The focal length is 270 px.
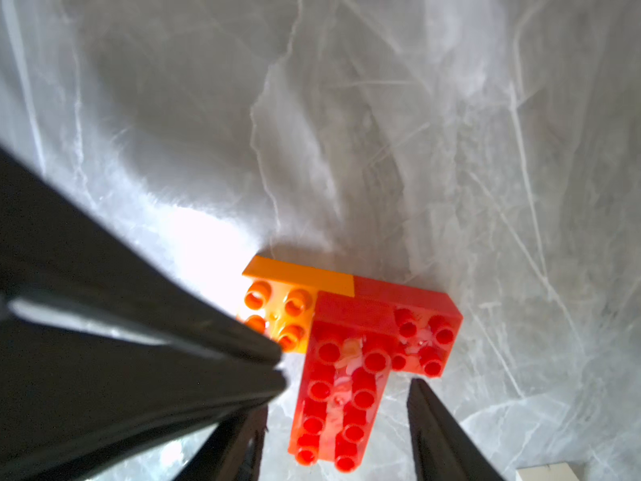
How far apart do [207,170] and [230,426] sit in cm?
9.0

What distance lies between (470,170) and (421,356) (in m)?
0.079

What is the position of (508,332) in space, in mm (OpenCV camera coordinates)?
(99, 45, 135)

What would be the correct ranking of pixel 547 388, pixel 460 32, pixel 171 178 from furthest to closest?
pixel 547 388, pixel 171 178, pixel 460 32

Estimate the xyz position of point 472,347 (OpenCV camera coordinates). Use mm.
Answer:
(82, 53, 139)

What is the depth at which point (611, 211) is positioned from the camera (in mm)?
113

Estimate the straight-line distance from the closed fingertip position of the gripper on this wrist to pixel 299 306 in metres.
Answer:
0.035

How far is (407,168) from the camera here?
11.3 centimetres

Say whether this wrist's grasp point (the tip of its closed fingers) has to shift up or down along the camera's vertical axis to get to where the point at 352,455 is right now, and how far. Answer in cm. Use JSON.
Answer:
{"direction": "down", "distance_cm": 3.0}

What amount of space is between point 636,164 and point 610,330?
8.1 centimetres

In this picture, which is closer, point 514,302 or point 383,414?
point 514,302

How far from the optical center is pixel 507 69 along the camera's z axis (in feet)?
0.326

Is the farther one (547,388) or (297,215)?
(547,388)

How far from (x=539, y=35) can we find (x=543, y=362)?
0.147 meters

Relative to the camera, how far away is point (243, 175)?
0.391 feet

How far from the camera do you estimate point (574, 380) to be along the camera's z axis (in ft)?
0.466

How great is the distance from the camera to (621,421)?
5.87 inches

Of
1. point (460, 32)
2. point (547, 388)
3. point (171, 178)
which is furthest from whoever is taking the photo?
point (547, 388)

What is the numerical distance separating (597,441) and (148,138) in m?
0.291

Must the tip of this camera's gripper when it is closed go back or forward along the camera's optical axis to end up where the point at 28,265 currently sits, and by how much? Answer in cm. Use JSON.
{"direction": "back", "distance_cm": 5.2}

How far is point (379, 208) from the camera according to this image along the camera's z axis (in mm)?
120

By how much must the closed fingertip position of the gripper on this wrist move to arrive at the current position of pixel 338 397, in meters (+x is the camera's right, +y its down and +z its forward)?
(0.000, 0.005, 0.007)

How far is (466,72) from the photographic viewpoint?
10.1 cm

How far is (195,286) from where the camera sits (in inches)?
5.43

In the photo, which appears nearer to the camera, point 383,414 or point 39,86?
point 39,86

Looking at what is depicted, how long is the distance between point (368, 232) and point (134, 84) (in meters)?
0.110

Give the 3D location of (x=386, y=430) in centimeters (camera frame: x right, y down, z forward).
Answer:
(4.0, 10.7, 16.1)
